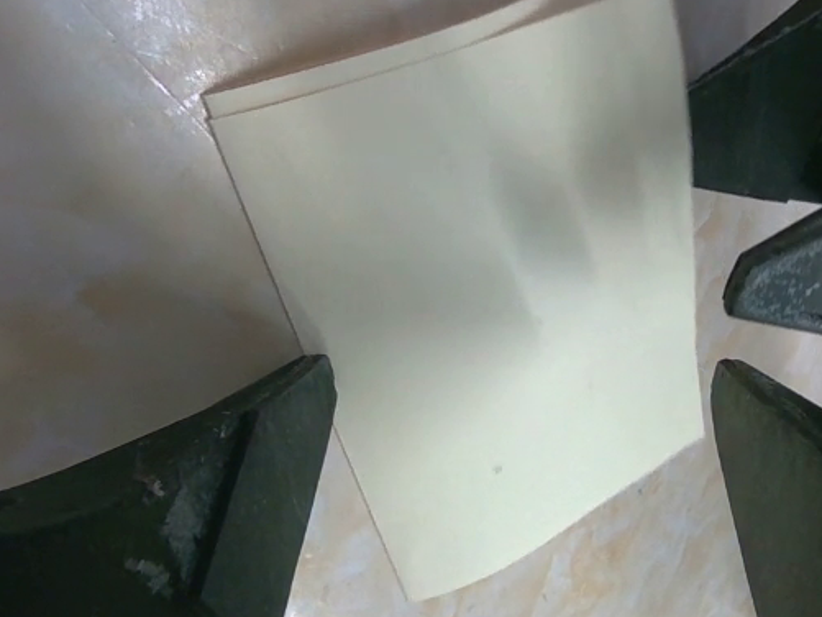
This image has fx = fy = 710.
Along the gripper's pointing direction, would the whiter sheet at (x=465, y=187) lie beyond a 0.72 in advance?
Yep.

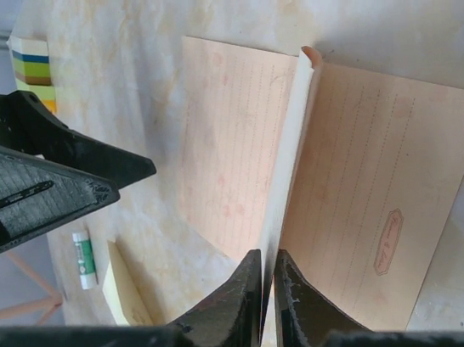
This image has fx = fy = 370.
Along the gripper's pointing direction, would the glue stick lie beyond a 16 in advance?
Nope.

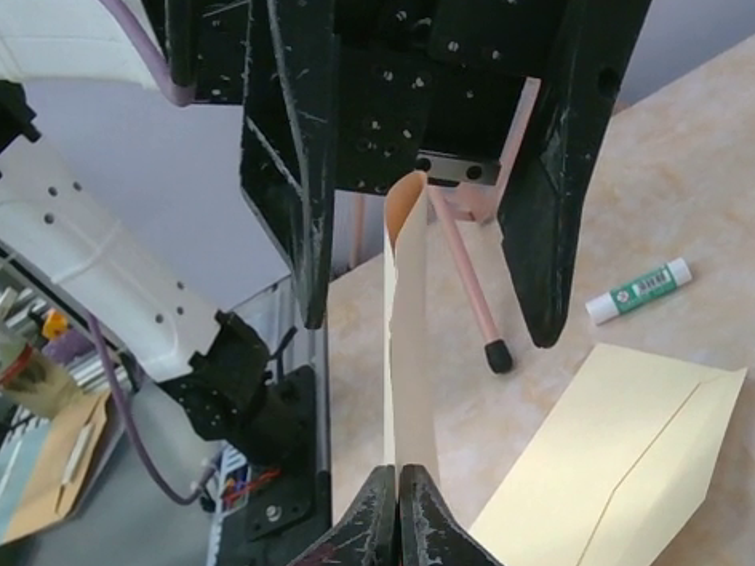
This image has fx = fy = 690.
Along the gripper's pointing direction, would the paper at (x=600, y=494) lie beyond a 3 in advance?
Yep.

